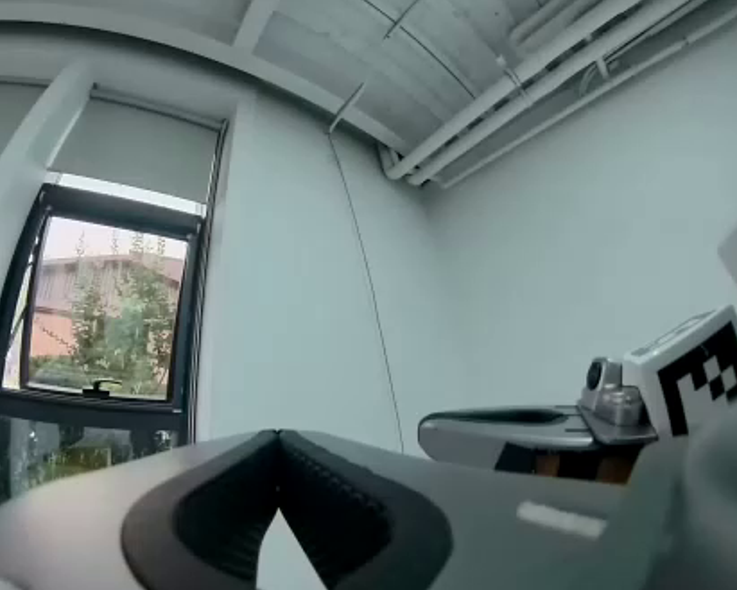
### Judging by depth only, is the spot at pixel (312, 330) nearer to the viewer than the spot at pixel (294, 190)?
Yep

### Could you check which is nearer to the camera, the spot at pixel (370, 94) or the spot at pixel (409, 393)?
The spot at pixel (409, 393)

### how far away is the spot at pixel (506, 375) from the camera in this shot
5.2ft

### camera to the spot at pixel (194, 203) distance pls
3.3ft

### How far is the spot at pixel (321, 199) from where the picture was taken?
4.2ft

